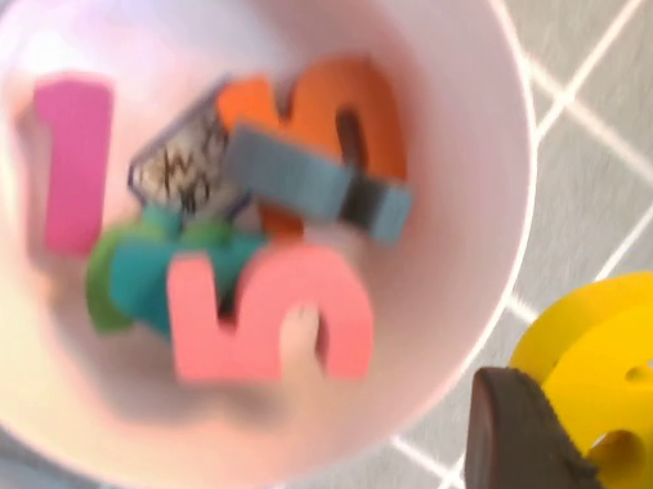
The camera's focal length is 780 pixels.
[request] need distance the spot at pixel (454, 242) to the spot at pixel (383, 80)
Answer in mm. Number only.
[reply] 40
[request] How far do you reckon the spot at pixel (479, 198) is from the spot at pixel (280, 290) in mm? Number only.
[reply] 50
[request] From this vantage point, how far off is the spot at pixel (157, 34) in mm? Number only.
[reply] 178
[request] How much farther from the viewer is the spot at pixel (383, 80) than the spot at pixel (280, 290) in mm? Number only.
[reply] 31
